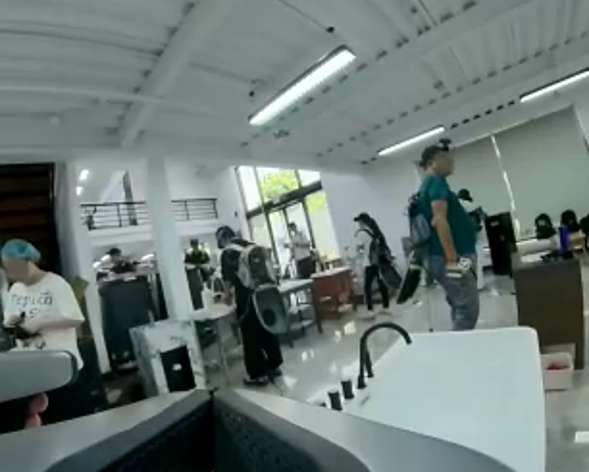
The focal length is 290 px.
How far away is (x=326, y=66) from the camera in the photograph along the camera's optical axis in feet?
7.24

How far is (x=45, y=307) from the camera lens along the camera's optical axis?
1.23 meters

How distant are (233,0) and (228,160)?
2.40 m

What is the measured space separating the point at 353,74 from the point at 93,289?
3.55 metres

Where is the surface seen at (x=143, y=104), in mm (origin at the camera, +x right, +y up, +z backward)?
(-1253, 1159, -2162)

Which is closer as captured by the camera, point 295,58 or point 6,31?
point 6,31

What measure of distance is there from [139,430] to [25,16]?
7.141 feet

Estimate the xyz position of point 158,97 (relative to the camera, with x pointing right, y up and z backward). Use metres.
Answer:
(-1.066, 1.165, -2.087)

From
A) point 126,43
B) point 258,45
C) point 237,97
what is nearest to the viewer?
point 126,43

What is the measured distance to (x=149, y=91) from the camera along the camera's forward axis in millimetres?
2042

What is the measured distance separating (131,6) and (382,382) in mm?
2484

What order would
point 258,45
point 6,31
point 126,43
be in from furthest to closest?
point 258,45 > point 126,43 > point 6,31

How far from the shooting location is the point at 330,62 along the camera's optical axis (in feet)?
7.10

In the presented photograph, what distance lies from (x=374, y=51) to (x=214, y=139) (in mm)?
2141

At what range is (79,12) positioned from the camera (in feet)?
3.88

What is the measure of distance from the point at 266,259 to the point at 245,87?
1.69 m

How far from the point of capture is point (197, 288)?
306.6cm

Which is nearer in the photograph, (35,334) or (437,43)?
(35,334)

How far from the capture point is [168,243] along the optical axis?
2.84 metres

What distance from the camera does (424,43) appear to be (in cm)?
253.1

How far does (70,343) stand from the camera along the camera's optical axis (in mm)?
1304

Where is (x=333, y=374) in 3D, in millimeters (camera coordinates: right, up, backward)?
(411, -1302, -2653)
